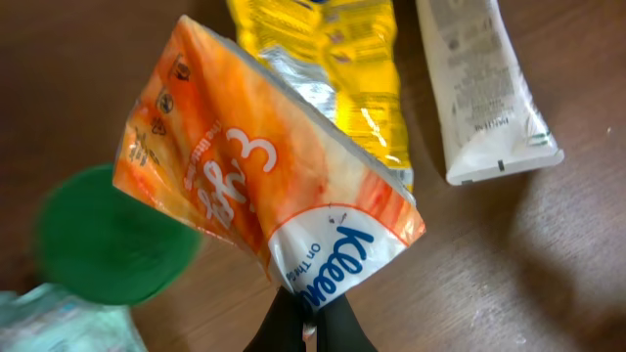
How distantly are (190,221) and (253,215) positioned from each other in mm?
21

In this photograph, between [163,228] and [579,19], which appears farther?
[579,19]

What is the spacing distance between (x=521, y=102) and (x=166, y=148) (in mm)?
220

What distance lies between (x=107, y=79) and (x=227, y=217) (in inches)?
7.94

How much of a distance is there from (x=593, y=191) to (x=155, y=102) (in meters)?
0.349

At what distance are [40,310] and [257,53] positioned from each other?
198 mm

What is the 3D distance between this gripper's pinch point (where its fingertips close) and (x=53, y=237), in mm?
120

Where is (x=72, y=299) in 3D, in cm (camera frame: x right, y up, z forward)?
(-14.5, -7.4, 18.8)

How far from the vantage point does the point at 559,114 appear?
27.3cm

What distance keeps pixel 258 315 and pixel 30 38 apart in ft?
0.815

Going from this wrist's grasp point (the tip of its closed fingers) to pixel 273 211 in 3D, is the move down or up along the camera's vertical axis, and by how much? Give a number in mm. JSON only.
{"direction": "up", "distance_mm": 26}

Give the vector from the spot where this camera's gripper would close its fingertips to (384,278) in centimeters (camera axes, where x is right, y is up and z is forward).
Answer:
(5.6, -4.6, 15.2)

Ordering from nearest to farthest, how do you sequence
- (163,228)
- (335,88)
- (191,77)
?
(191,77) < (163,228) < (335,88)

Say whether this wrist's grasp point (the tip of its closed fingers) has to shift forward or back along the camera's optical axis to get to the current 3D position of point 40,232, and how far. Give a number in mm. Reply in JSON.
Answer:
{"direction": "forward", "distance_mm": 41}

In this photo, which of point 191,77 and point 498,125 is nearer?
point 191,77

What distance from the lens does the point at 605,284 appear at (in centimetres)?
27.8

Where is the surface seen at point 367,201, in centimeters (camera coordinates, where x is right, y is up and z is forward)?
(1.2, -0.5, 6.9)

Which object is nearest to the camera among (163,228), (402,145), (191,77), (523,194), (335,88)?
(191,77)

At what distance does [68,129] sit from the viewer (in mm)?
216

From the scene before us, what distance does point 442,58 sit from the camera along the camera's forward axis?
0.235m

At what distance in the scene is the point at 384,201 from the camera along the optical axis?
6.8 cm

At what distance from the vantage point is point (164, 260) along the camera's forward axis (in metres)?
0.145

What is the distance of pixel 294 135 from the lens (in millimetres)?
72

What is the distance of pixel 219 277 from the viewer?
0.228 meters

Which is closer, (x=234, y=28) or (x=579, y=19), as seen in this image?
(x=234, y=28)

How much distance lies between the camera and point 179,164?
85 millimetres

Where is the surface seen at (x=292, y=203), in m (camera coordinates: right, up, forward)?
(-0.005, -0.006, 0.072)
